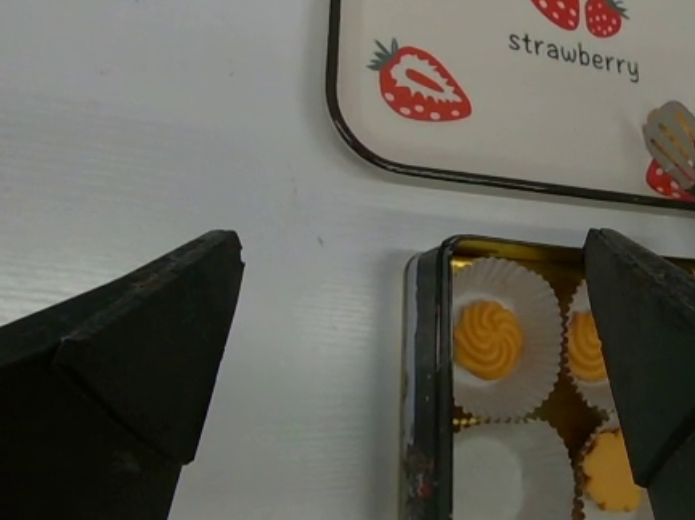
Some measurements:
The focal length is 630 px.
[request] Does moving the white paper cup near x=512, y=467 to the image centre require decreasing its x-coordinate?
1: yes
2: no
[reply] 1
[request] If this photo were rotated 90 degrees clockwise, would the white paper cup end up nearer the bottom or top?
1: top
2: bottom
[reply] 2
